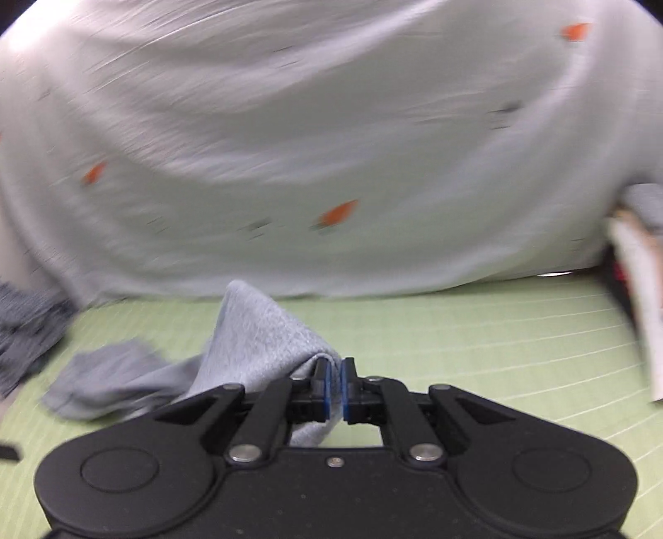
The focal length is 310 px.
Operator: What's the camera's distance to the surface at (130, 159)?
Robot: 39.6 cm
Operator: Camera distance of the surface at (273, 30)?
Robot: 28.1 cm
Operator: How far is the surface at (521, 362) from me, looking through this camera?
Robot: 35.4 cm
